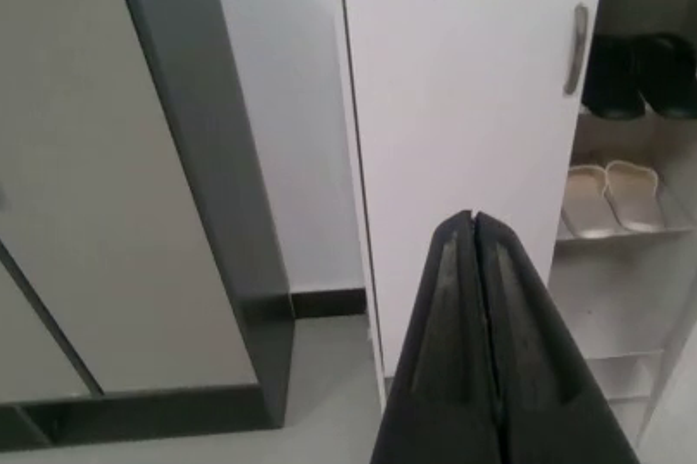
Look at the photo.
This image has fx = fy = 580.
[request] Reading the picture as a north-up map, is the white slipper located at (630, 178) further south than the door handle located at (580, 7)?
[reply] yes
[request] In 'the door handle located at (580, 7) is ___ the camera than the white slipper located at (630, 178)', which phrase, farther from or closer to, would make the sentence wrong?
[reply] farther from
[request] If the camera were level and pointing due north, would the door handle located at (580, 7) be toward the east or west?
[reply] east
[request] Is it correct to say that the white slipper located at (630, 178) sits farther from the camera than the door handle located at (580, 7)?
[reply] yes
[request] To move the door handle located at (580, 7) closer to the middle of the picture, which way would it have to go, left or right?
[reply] left
